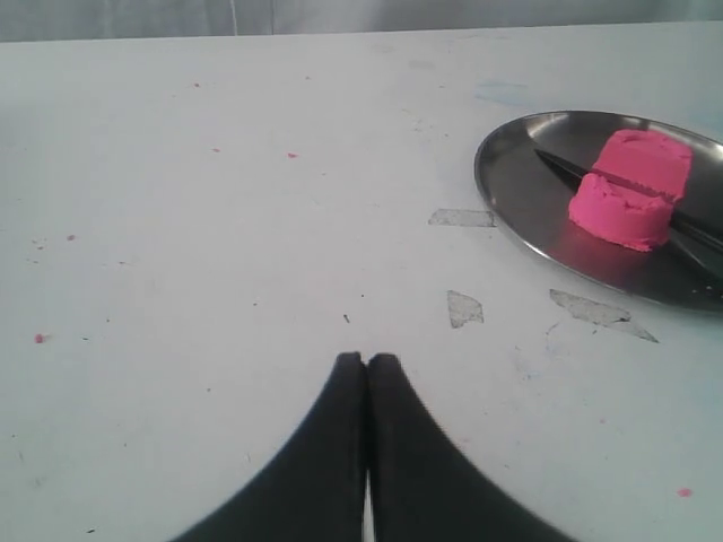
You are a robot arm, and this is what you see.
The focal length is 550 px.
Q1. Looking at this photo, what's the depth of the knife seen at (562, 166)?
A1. 18.3in from the camera.

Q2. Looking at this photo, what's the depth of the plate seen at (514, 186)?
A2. 17.3in from the camera.

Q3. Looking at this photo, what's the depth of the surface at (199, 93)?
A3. 21.4in from the camera.

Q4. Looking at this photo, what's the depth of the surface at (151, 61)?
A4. 23.6in from the camera.

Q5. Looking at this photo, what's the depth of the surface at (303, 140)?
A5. 19.0in from the camera.

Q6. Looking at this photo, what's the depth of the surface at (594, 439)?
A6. 10.4in from the camera.

